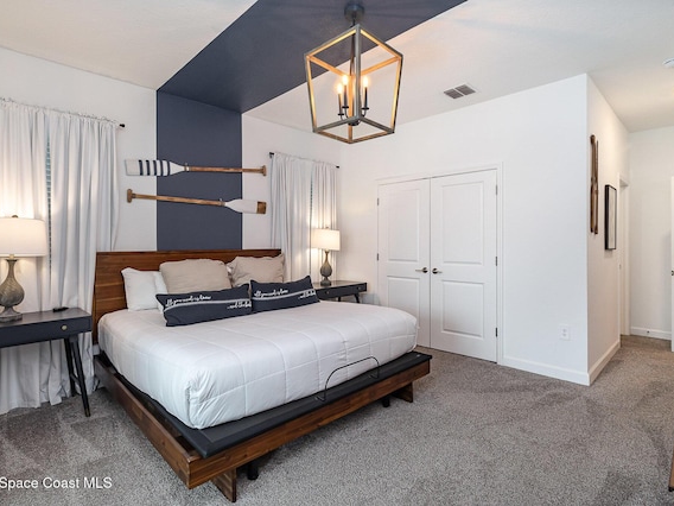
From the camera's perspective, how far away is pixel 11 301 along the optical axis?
2.48 meters

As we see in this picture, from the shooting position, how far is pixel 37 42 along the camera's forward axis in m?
2.61

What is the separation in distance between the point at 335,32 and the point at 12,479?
10.3 feet

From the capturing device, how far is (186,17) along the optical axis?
7.67ft

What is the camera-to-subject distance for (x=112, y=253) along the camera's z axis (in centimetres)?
310

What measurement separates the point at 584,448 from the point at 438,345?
6.71ft

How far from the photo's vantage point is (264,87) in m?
3.34

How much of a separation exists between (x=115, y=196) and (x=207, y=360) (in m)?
2.15

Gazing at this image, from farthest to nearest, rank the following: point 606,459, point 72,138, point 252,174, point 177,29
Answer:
point 252,174
point 72,138
point 177,29
point 606,459

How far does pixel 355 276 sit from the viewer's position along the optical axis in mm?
5041

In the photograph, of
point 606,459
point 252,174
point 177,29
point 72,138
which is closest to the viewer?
point 606,459

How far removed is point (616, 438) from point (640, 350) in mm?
2443

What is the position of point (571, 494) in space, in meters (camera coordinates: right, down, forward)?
(1.11, 1.15, 1.80)

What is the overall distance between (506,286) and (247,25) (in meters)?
3.14

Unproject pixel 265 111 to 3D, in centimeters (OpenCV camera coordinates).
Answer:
(-78, -153, 401)

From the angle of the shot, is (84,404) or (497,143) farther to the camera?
(497,143)

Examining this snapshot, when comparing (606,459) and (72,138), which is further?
(72,138)

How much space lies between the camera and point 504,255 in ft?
12.1

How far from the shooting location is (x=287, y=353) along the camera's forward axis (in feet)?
6.57

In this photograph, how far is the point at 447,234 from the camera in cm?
412

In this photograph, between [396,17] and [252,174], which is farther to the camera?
[252,174]

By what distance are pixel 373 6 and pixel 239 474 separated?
8.87 feet

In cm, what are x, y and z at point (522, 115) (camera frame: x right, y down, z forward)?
(174, -129, 353)
